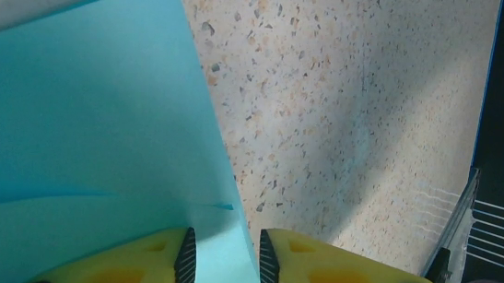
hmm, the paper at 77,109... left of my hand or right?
left

